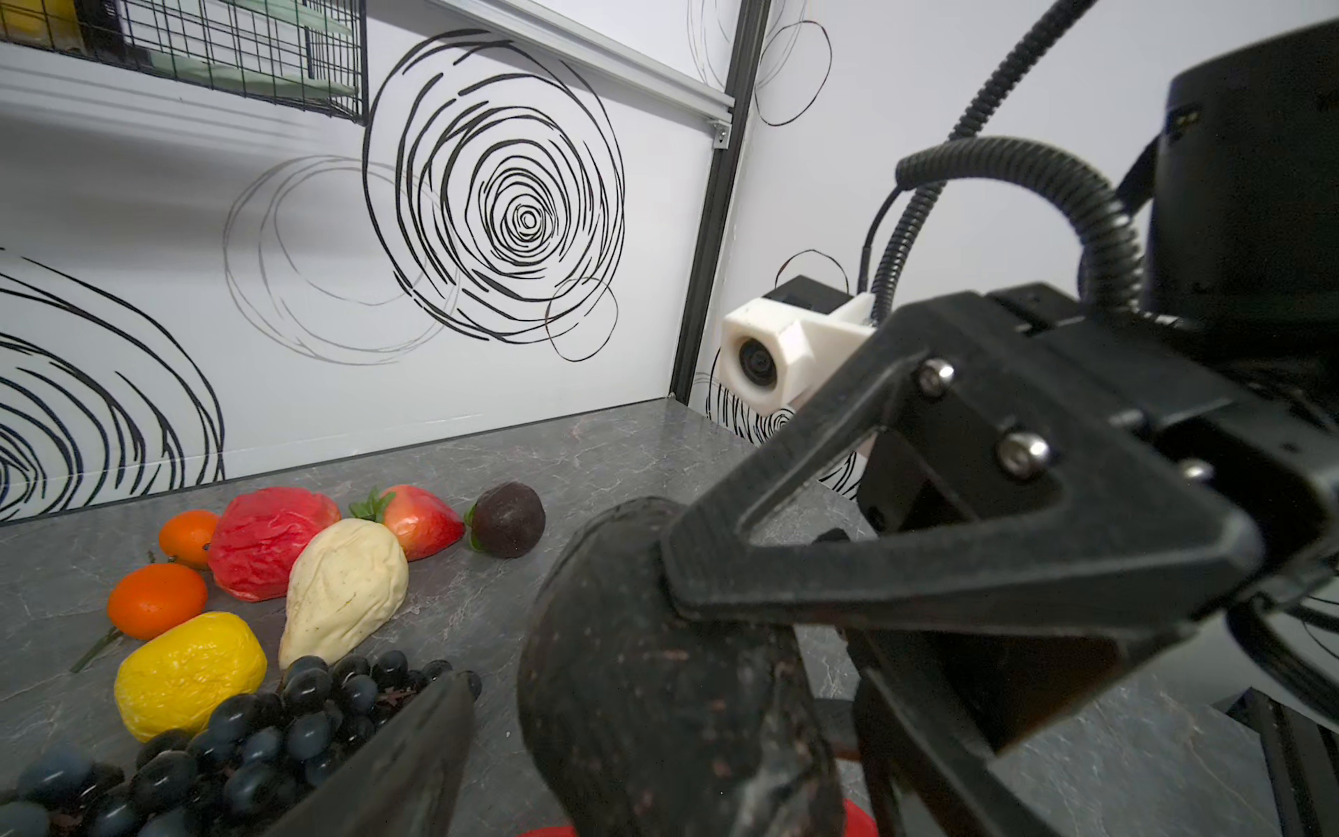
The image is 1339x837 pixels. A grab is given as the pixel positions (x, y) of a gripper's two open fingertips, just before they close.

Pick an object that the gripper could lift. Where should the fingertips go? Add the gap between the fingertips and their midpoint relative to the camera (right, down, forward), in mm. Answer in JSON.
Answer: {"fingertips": [[455, 532], [557, 518]], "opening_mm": 83, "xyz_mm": [-134, 82, 400]}

